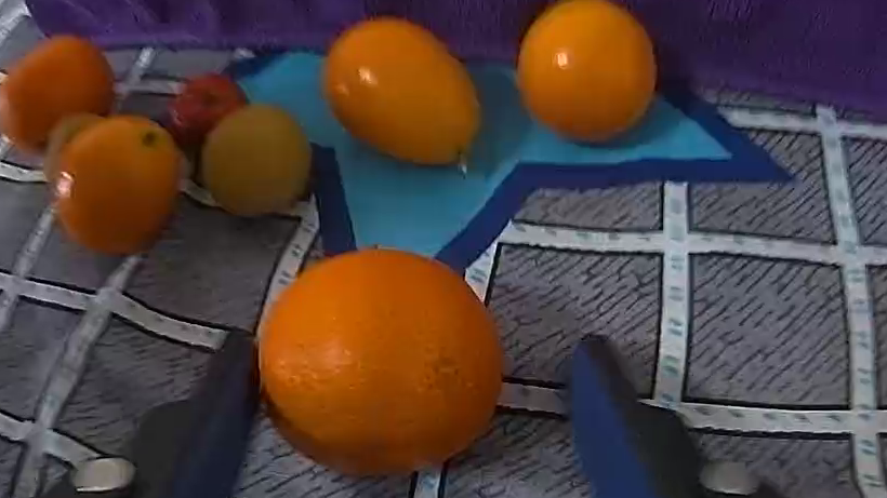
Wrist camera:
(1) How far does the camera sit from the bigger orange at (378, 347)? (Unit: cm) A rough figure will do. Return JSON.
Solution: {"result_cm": 10}
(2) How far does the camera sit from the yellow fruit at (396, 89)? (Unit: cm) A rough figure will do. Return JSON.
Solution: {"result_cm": 15}
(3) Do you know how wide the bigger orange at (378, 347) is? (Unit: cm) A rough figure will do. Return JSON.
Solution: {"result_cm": 4}
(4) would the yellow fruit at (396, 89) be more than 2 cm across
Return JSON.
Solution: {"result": true}
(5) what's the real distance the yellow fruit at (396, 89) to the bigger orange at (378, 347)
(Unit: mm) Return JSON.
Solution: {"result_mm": 70}
